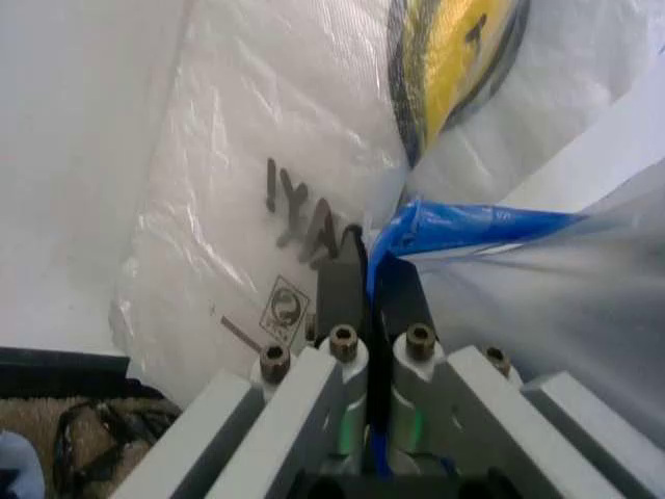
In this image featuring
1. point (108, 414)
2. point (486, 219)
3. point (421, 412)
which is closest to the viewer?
point (421, 412)

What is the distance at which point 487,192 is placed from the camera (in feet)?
0.884

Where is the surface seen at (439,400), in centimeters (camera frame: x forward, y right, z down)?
(8.1, 2.6, 2.7)

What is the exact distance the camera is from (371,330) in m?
0.104

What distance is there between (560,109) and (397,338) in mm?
223

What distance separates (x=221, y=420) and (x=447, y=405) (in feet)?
0.165

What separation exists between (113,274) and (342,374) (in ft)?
0.769

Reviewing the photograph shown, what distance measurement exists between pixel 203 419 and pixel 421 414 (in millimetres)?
53

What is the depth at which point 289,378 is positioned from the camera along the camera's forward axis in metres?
0.074

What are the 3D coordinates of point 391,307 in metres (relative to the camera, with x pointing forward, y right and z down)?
(0.103, 0.019, 0.013)

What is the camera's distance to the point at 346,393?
0.283ft

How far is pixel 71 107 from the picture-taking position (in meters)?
0.175

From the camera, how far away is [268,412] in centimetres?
6.7

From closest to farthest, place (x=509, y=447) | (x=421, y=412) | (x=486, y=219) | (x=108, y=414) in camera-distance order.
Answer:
(x=509, y=447) < (x=421, y=412) < (x=486, y=219) < (x=108, y=414)

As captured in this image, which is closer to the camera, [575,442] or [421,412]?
[575,442]

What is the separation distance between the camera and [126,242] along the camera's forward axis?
23.4cm

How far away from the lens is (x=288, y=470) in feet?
0.199

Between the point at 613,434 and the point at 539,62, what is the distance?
0.209 meters

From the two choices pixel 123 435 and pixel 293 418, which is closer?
pixel 293 418

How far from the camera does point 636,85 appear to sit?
0.230 meters

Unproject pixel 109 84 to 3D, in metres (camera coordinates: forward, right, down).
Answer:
(0.173, -0.114, -0.065)

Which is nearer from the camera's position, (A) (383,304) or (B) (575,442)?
(B) (575,442)

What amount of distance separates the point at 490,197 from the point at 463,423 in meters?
0.233
